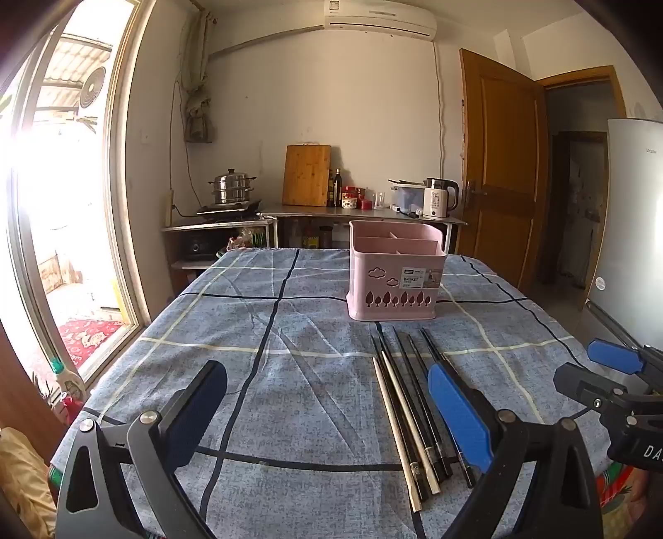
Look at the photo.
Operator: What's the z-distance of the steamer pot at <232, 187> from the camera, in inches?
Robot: 54.7 inches
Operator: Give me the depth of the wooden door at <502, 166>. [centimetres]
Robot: 123.2 centimetres
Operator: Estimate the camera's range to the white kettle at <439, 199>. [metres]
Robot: 1.270 metres
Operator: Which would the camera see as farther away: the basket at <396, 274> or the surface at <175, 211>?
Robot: The surface at <175, 211>
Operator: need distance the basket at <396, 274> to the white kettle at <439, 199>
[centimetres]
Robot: 114.8 centimetres
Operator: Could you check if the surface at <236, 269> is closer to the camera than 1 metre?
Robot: Yes
